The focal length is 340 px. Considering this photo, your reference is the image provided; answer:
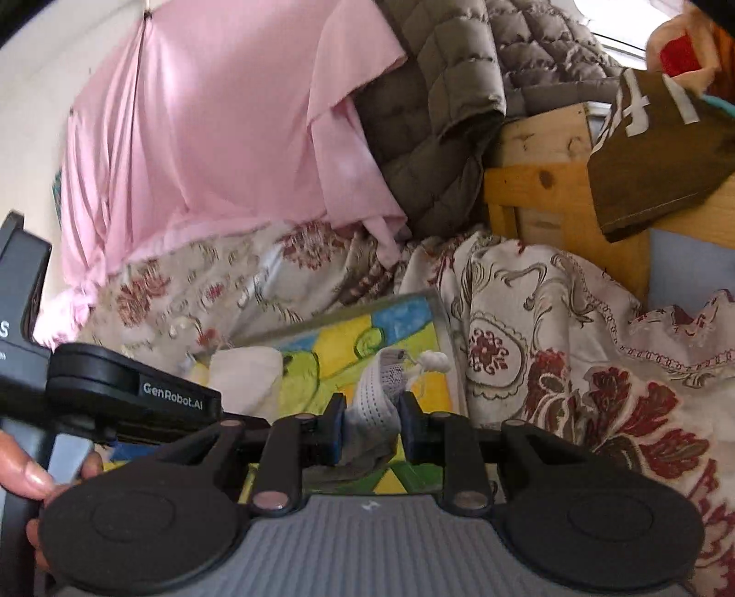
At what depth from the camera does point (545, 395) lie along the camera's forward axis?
149 mm

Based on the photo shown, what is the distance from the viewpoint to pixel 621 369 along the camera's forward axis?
0.148 m

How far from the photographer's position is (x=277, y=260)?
1.735ft

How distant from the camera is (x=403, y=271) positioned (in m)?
0.540

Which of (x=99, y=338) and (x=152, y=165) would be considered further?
(x=152, y=165)

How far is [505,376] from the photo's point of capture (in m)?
0.221

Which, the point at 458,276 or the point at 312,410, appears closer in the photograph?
the point at 312,410

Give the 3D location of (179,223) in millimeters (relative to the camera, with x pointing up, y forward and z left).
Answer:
(223, 680, 447)

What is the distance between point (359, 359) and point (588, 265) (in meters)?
0.249

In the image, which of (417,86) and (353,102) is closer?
(417,86)

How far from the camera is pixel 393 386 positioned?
127 mm

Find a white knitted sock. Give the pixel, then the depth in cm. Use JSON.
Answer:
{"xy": [375, 402], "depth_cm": 12.2}

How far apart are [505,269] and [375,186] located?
360 millimetres

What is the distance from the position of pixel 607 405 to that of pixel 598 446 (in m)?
0.023

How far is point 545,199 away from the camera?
0.354 metres

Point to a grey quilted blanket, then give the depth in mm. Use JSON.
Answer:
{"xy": [450, 106], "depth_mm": 388}

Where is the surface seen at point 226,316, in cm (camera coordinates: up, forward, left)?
(0.4, 48.1, 21.9)

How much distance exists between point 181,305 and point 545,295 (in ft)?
1.772

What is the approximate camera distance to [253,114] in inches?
31.02
